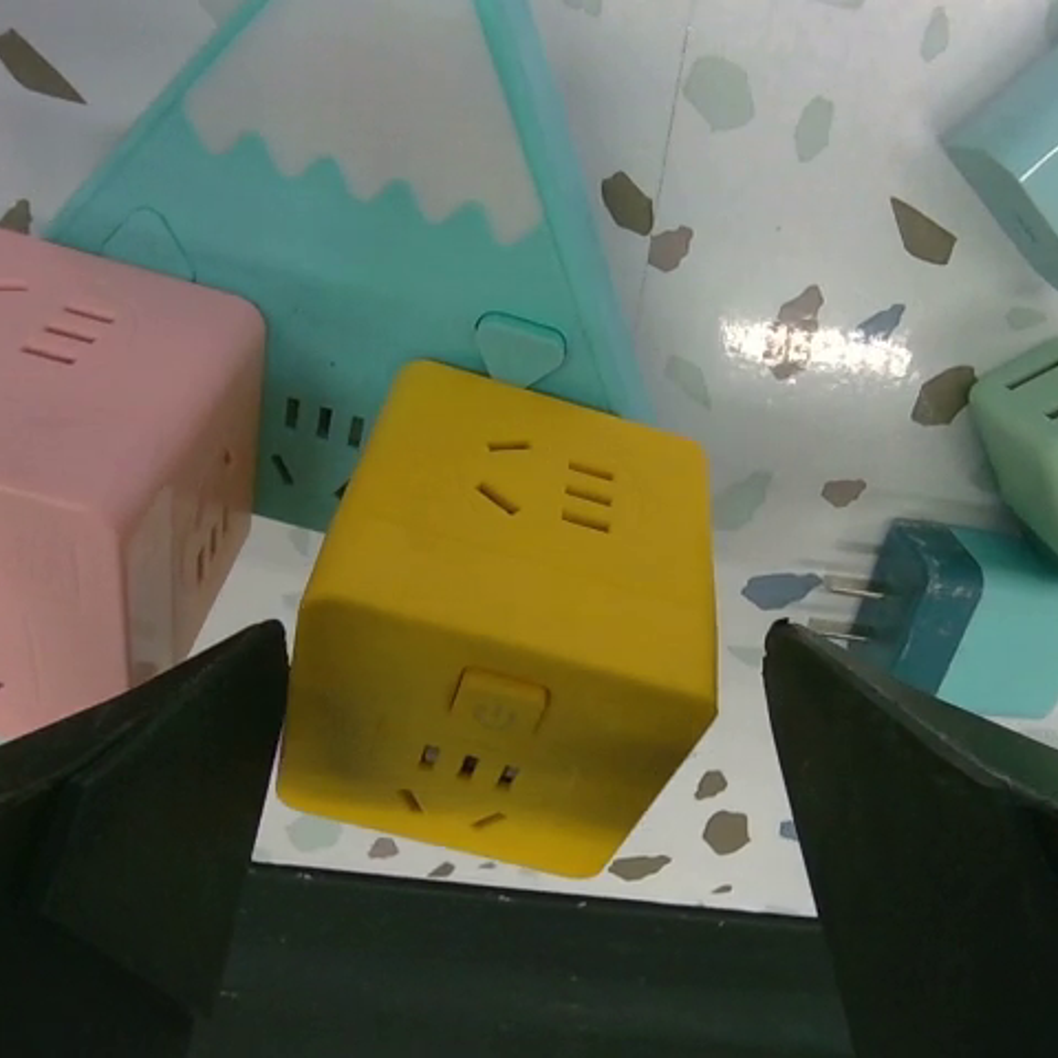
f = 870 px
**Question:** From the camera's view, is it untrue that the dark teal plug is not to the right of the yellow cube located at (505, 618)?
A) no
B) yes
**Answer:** B) yes

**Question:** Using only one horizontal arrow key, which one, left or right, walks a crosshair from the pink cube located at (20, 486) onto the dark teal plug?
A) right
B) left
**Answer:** A) right

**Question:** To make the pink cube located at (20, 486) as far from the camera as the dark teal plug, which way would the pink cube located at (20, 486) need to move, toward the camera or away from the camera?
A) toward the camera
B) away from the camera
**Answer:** B) away from the camera

